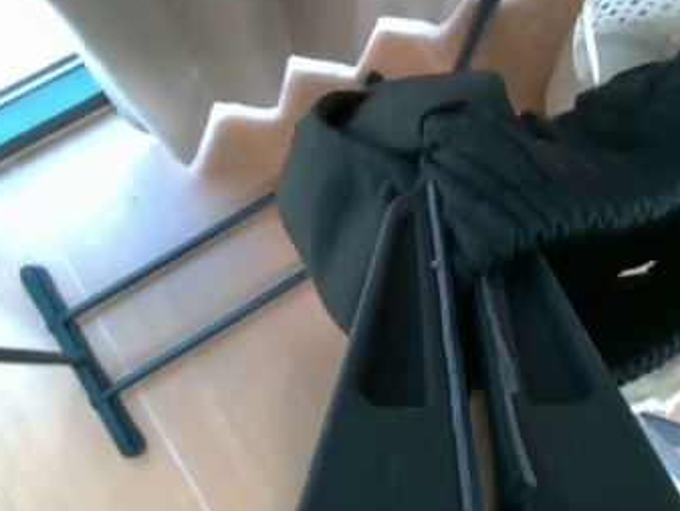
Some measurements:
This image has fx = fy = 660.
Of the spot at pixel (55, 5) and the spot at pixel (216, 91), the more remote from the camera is the spot at pixel (216, 91).
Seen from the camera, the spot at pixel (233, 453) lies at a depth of 1.2 meters.
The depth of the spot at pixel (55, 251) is 1.3 meters.
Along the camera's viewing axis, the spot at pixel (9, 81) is 1.2 meters out.
